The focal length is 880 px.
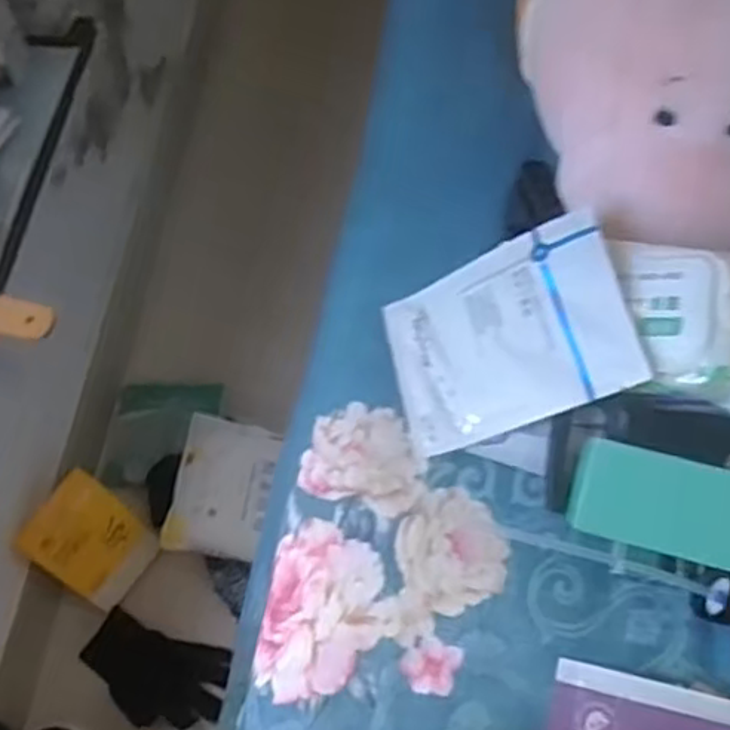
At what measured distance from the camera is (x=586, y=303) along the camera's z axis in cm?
53.0

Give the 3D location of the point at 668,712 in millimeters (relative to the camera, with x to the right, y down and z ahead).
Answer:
(167, 192, 495)

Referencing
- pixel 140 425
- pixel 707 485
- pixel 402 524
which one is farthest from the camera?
pixel 140 425

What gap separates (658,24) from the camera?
53.0 centimetres

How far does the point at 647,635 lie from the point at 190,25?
3.483 ft

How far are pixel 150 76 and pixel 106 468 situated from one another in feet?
1.652

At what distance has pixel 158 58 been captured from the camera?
117.8 centimetres

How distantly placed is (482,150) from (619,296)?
0.190m

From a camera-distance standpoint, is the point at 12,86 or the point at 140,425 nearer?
the point at 12,86

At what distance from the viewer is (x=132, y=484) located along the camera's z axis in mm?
1046

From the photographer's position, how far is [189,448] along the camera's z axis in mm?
1012

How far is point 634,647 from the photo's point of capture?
52.9cm

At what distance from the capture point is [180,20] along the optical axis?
4.041 ft

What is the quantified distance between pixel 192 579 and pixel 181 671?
10.0cm

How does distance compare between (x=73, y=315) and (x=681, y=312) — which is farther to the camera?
(x=73, y=315)

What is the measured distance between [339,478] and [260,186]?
0.621 m

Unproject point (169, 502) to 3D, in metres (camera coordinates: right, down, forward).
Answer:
(-0.221, 0.156, 0.992)

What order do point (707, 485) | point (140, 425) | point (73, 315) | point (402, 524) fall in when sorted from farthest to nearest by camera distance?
point (140, 425), point (73, 315), point (402, 524), point (707, 485)

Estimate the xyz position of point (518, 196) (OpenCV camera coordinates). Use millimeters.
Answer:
(109, -120, 636)

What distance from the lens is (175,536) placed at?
97.9 cm

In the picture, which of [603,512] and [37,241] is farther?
[37,241]

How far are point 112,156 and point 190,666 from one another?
1.949ft

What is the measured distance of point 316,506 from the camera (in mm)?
570
